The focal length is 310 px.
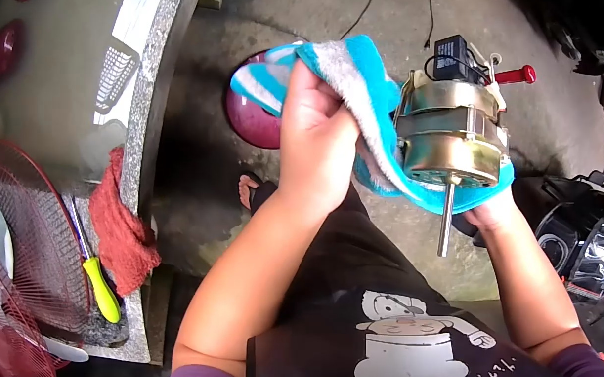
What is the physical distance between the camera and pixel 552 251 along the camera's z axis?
1.023m

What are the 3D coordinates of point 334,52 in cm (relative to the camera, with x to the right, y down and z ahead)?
(2.0, -10.1, 20.7)

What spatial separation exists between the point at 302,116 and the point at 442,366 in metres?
0.219

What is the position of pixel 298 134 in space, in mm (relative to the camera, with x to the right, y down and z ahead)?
(-3, -39, 220)

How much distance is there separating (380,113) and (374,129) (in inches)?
0.48

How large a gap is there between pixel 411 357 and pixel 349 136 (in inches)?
6.93

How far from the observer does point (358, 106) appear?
7.78 inches

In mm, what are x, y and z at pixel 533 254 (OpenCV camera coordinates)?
(262, 69, 268)

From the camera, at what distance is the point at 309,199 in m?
0.229

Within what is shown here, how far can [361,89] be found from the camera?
194mm

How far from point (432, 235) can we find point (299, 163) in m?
1.617

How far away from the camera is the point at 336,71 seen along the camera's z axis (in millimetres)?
199

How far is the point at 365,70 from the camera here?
193mm

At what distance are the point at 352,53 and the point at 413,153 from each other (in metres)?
0.089

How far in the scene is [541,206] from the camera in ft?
3.627

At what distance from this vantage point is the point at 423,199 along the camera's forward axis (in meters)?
0.254

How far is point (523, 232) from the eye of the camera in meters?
0.273
